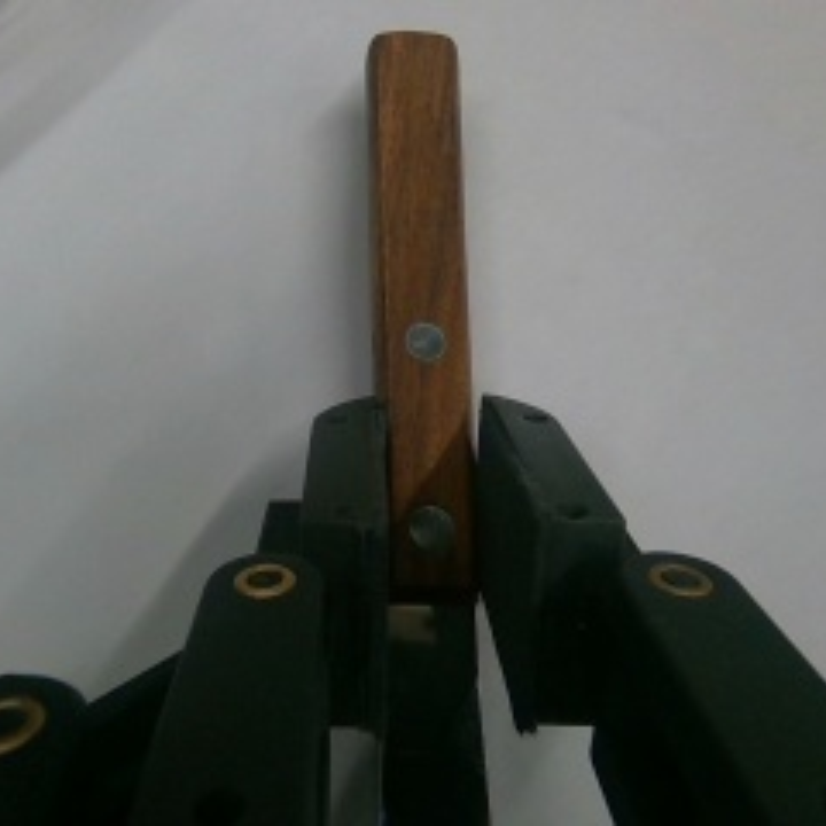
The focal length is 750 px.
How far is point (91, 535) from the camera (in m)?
0.11
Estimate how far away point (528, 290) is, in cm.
12.8
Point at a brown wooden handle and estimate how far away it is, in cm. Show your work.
Position in the image: (418, 277)
Edge pixels: (376, 318), (465, 314)
Apparent span = sqrt((465 - 376)^2 + (318 - 314)^2) = 89 px
Physical span ≈ 1.1 cm
Distance = focal length * physical span / apparent span = 750 * 1.1 / 89 = 9.3 cm
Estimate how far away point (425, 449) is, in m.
0.09
